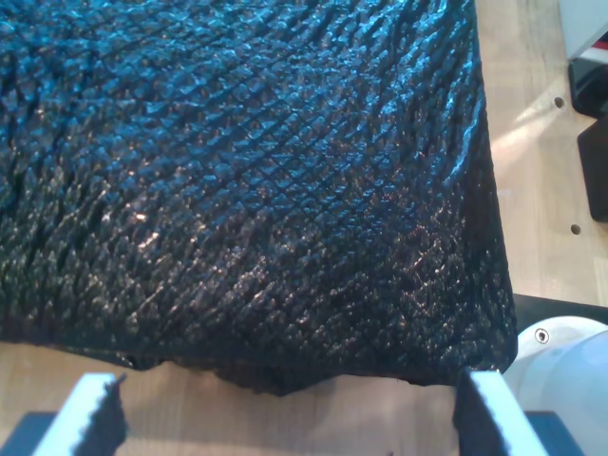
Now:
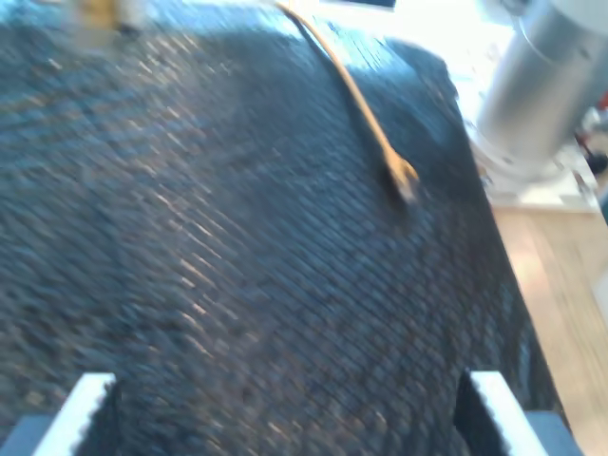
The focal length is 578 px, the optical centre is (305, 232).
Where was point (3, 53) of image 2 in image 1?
out of view
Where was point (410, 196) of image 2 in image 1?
out of view
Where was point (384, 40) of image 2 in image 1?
out of view
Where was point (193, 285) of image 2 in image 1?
out of view
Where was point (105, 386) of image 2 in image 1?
on the gripper
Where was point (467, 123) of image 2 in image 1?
out of view
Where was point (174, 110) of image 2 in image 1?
out of view
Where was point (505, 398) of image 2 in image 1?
on the gripper
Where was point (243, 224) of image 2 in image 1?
out of view
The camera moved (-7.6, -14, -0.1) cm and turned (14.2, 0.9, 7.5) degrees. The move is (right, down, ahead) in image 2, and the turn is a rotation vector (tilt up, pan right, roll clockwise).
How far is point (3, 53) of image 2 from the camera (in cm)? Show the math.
In image 1: out of view, so can't triangulate
Depth by eye ≈ 42.0 cm
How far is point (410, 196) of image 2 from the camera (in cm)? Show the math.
In image 1: out of view, so can't triangulate
Depth by eye ≈ 41.9 cm
